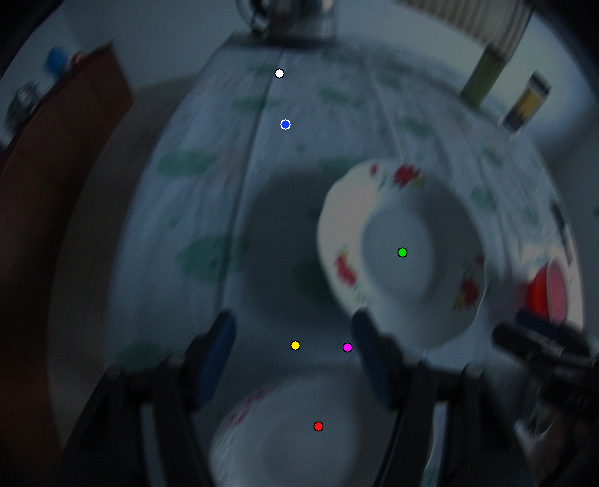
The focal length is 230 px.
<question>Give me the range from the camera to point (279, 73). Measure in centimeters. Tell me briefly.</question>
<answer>Somewhere near 29.2 cm.</answer>
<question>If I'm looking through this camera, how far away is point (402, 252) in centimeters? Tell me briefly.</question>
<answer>Around 20.0 cm.</answer>
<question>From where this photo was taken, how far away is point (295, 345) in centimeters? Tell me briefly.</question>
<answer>17.2 cm from the camera.</answer>
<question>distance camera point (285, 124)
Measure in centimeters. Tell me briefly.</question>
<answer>Around 24.7 cm.</answer>
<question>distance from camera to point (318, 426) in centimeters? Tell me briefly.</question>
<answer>14.6 cm, roughly.</answer>
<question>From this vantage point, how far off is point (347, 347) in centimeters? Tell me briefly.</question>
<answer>About 17.3 cm.</answer>
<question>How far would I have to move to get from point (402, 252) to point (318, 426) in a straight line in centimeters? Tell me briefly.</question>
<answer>Around 17.2 cm.</answer>
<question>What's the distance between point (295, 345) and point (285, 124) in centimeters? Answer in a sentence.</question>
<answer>It's about 24.4 cm.</answer>
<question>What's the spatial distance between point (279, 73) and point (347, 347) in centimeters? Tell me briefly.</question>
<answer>Approximately 40.2 cm.</answer>
